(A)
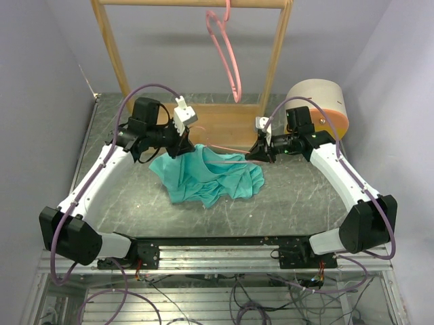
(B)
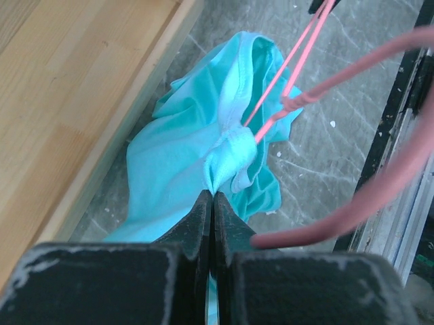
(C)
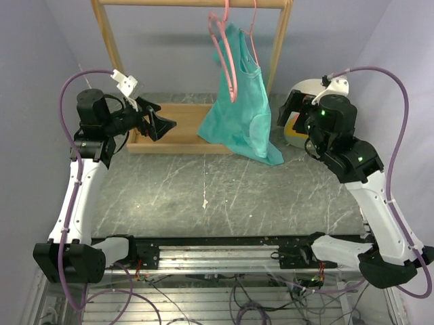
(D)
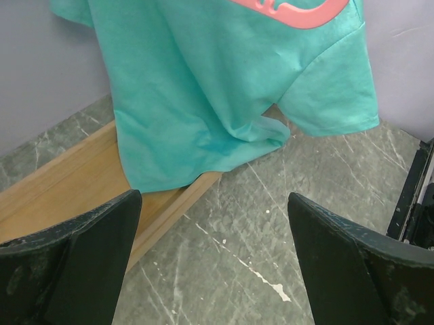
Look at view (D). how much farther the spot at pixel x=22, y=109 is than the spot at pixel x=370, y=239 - 43 cm.
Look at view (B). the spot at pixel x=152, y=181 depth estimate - 32 cm.
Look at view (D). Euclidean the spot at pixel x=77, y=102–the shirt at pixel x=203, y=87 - 34 cm.
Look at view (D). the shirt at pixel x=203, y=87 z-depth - 45 cm.
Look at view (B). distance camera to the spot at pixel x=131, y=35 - 41 cm.
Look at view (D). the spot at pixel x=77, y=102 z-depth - 61 cm.
